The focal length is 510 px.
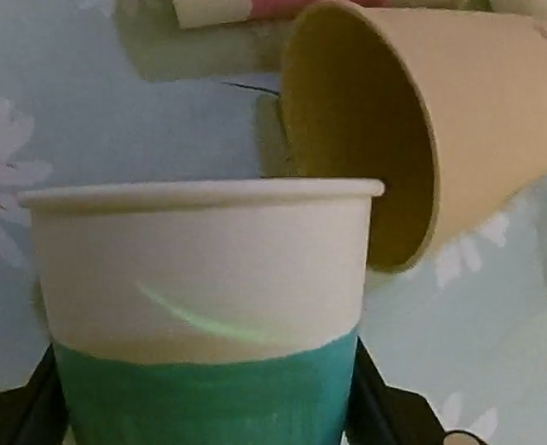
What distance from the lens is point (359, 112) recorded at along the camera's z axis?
14.5cm

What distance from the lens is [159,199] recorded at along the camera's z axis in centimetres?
6.8

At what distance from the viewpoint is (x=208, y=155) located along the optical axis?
154 millimetres

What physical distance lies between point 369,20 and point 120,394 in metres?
0.09

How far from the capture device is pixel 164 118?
0.501 ft

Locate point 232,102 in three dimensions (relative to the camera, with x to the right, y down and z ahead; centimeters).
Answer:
(-1.2, -3.8, 15.7)

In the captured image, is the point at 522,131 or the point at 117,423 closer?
the point at 117,423

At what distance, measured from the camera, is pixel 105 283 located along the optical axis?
73mm

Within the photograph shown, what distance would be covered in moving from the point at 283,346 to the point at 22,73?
0.13 metres

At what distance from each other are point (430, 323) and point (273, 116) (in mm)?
84

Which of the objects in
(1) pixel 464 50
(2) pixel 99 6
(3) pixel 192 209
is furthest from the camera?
(2) pixel 99 6

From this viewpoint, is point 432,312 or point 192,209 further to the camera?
point 432,312

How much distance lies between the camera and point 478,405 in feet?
0.52

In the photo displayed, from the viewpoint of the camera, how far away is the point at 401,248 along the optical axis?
0.396 feet

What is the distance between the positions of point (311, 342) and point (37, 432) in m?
0.05

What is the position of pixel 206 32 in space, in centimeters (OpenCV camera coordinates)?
(-2.1, -6.3, 15.9)

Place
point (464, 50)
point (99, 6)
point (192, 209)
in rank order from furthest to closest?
point (99, 6) > point (464, 50) > point (192, 209)

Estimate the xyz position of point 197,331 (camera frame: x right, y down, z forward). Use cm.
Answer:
(-1.1, 1.6, 7.2)

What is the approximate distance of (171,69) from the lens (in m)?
0.15

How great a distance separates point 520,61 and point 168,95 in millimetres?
104

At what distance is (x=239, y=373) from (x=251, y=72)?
0.364ft

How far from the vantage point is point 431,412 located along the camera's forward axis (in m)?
0.09

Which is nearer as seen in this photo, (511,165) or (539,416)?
(511,165)
